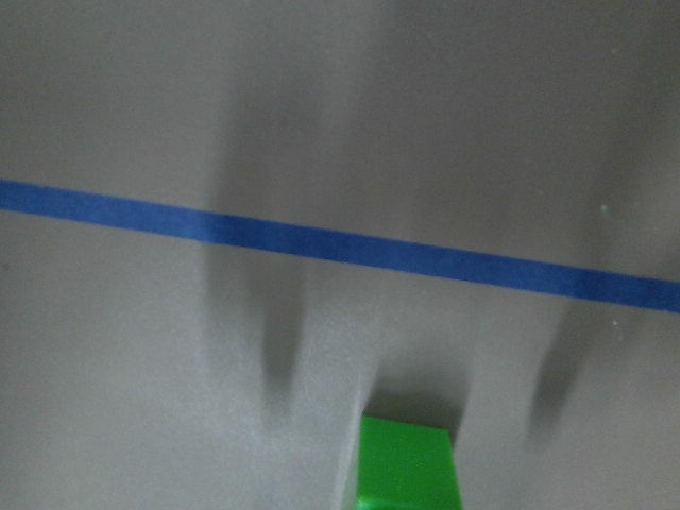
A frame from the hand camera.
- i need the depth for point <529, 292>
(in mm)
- 153mm.
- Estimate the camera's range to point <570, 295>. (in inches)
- 6.0in.
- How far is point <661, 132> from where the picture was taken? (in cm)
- 13.5cm.
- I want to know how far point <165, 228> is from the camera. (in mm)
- 154mm.
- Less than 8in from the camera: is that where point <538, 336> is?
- Yes.
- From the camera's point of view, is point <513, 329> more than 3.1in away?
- Yes.
